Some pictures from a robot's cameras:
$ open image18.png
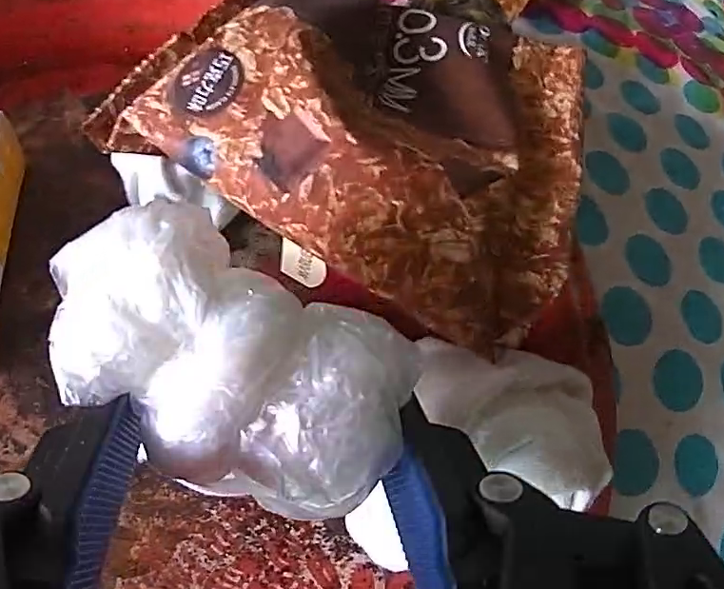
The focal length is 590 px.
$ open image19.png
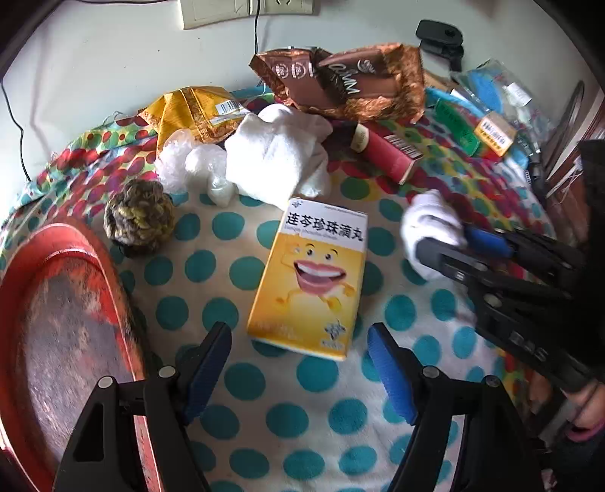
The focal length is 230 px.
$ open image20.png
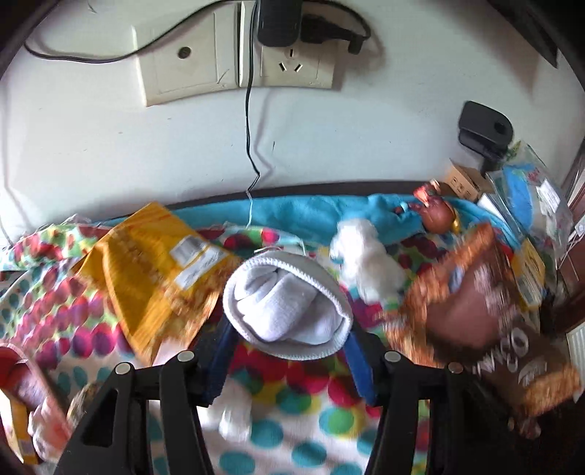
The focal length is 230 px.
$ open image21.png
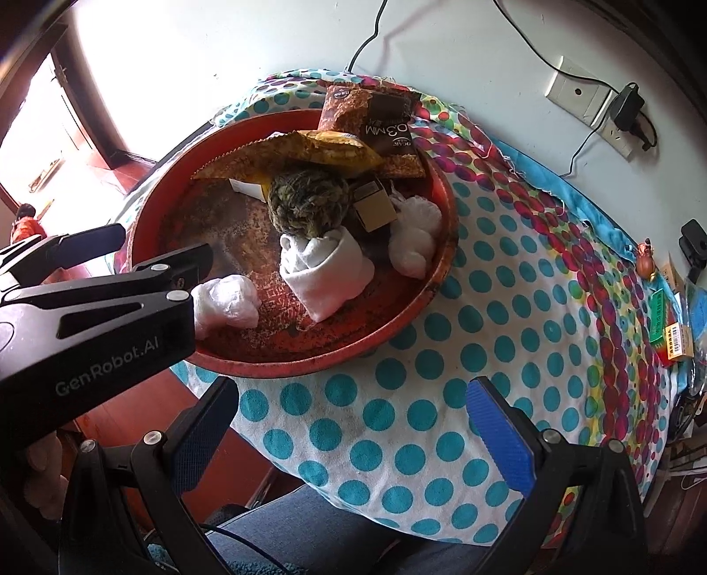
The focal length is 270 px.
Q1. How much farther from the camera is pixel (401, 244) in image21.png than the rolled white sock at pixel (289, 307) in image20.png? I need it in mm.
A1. 128

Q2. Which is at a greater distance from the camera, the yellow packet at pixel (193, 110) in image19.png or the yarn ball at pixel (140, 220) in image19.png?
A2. yellow packet

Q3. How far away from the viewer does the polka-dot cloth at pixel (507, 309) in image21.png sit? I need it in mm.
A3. 230

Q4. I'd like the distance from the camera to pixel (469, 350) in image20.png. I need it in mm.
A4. 74

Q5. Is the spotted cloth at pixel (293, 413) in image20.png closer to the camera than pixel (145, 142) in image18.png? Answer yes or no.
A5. yes

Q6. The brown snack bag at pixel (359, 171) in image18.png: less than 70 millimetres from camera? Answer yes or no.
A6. no

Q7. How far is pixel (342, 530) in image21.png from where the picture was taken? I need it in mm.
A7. 215

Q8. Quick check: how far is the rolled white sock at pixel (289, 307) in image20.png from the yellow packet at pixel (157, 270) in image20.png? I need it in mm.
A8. 121

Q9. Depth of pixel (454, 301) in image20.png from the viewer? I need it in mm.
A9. 82

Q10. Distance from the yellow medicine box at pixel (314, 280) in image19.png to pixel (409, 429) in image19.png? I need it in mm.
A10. 119

